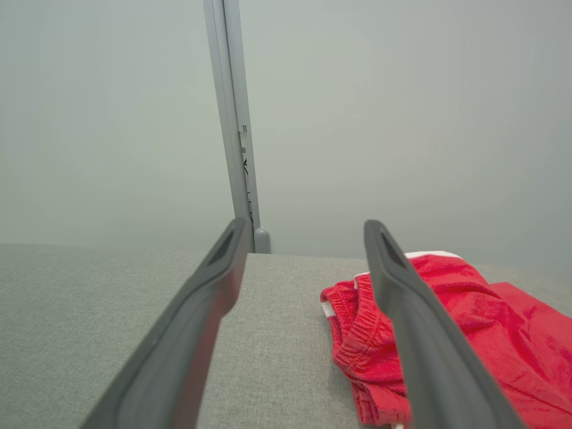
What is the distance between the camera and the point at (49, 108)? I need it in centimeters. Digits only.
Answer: 73.6
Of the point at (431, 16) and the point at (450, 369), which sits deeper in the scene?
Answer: point at (431, 16)
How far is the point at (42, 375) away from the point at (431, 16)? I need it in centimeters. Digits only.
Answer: 72.2
